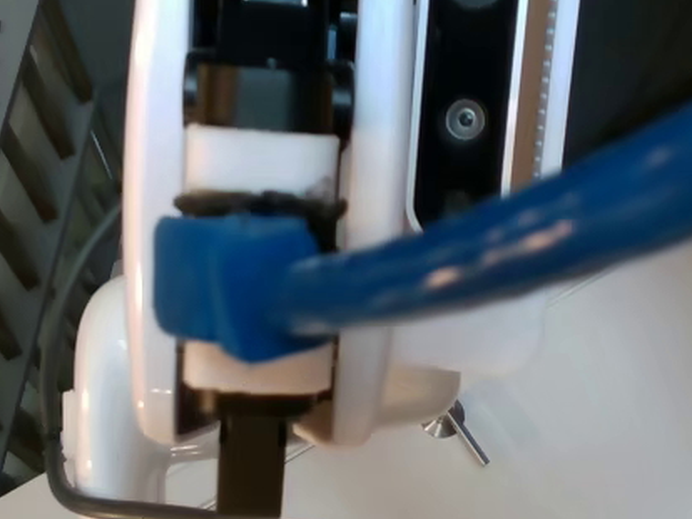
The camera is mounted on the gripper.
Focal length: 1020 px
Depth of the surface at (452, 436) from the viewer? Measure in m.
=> Close to 1.29 meters.
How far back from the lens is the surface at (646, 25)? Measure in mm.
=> The surface at (646, 25) sits about 1395 millimeters away.
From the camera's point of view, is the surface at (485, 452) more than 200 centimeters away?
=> no
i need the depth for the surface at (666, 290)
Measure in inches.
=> I'd say 52 inches.
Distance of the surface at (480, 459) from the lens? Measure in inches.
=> It's 50 inches away.
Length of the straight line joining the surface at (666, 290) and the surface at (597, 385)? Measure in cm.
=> Around 16 centimeters.
